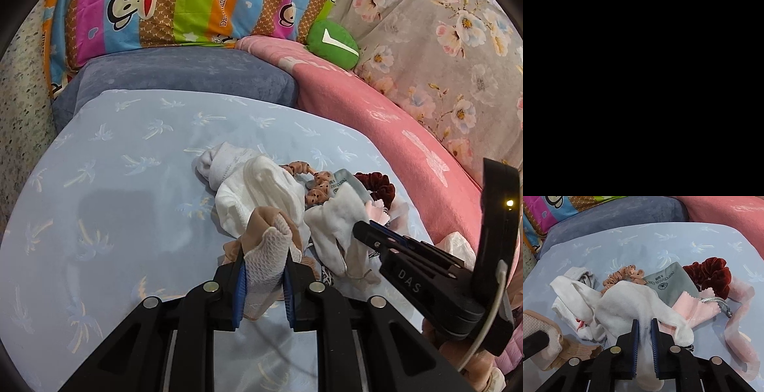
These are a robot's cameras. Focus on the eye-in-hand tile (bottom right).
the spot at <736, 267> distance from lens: 196 mm
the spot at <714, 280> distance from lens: 144 mm
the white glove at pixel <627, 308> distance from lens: 122 mm
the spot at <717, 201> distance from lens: 341 mm
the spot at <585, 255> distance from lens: 294 mm
